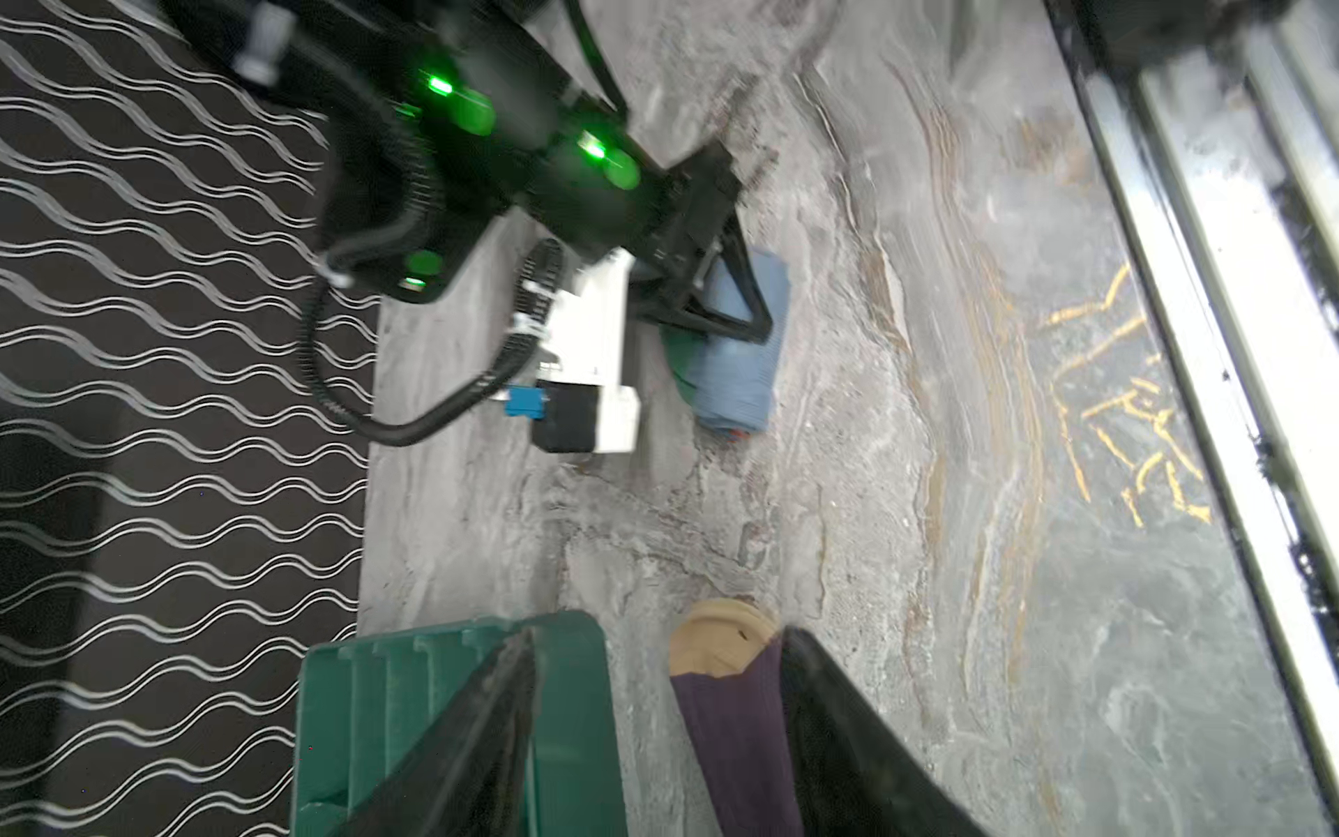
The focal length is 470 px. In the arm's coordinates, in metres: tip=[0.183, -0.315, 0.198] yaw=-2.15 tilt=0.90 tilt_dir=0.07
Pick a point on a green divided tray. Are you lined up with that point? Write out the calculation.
Green divided tray: at (379, 684)
Where the gripper would land if lowered straight down: (877, 564)
Gap right in the picture ≈ -0.391 m
Gap up in the picture ≈ -0.111 m
Picture right, in the arm's axes = (cos(yaw), sin(yaw)) = (cos(-2.15), sin(-2.15)) = (-0.547, -0.837)
Picture up, in the arm's axes = (-sin(yaw), cos(yaw)) = (0.837, -0.547)
Move = gap right × picture right + gap up × picture up = -0.391 × (-0.547, -0.837) + (-0.111) × (0.837, -0.547) = (0.121, 0.388) m
Goal = tip + move = (0.183, -0.315) + (0.121, 0.388) = (0.304, 0.073) m
Distance to move = √(0.121² + 0.388²) = 0.406 m
Lined up (within 0.02 m)? 0.406 ≥ 0.02, so no
